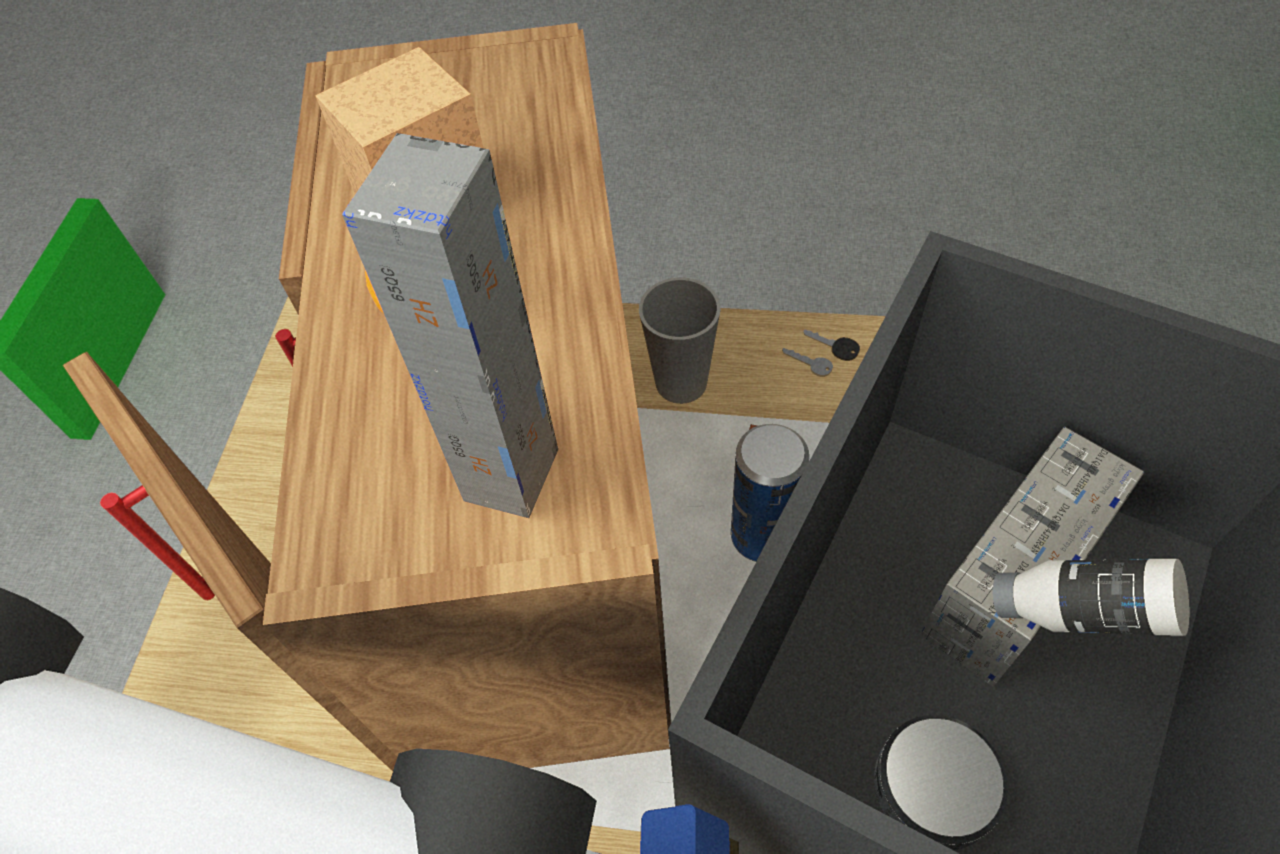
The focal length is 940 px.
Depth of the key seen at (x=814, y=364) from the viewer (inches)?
approx. 34.7 inches
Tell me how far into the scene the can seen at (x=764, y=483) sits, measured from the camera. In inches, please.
approx. 26.2 inches
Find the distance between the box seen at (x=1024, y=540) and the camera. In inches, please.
approx. 26.2 inches
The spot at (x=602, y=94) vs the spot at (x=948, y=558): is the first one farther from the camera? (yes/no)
yes
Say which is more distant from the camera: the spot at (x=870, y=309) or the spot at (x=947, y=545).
the spot at (x=870, y=309)
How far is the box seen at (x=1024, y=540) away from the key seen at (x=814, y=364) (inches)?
approx. 11.0 inches
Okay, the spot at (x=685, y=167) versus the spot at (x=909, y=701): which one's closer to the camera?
the spot at (x=909, y=701)
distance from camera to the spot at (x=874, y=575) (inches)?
approx. 29.9 inches
